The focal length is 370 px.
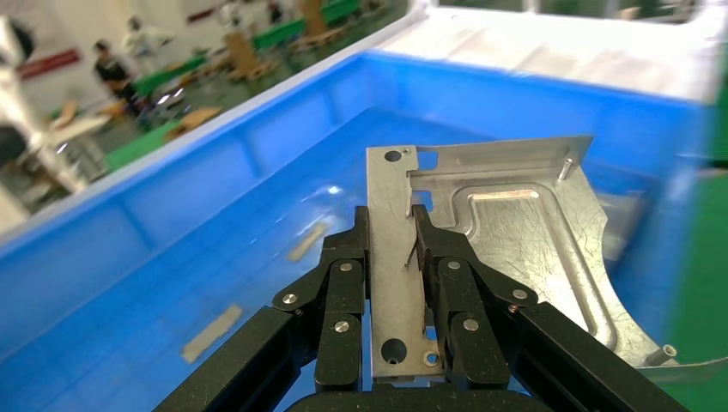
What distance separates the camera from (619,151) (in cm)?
34.2

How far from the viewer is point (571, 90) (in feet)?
1.135

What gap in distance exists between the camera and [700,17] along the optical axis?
1.740 feet

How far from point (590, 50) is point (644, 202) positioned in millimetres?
327

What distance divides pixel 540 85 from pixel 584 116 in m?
0.050

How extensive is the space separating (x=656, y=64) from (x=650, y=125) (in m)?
0.240

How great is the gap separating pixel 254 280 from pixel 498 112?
0.304m

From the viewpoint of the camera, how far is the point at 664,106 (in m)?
0.302

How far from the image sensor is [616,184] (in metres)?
0.332

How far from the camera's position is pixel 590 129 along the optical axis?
13.82 inches

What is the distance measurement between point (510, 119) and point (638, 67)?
0.753 feet

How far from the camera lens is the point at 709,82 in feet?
1.391

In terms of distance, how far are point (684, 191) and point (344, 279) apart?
0.766 feet

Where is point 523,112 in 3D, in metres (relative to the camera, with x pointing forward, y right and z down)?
(0.389, 0.166, -0.102)

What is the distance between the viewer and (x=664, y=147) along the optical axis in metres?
0.315

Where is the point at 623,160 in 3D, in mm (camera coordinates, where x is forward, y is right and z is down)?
(343, 240, -46)

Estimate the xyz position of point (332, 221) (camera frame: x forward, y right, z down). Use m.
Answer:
(0.346, -0.030, 0.010)

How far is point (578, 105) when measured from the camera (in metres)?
0.348
